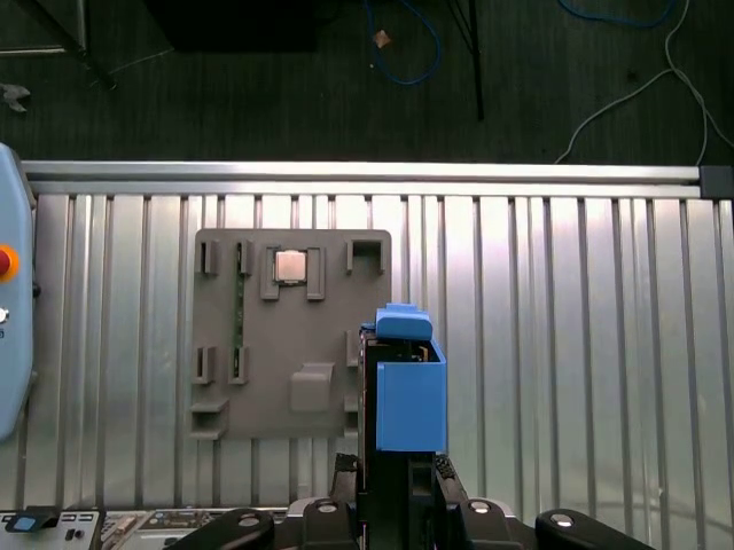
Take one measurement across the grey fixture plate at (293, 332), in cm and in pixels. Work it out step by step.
Real size ≈ 21.5 cm
Opposite edges: (286, 437), (288, 229)
Size in pixels = √((288 - 286)² + (437 - 229)²) = 208 px
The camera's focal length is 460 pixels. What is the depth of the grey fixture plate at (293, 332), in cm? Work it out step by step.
Distance = focal length · real size / size in pixels = 460 · 21.5 / 208 = 47.5 cm
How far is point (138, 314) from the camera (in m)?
0.47
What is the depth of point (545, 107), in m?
1.35
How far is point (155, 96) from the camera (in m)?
1.31
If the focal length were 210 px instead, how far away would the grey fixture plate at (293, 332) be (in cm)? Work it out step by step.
Distance = focal length · real size / size in pixels = 210 · 21.5 / 208 = 21.7 cm
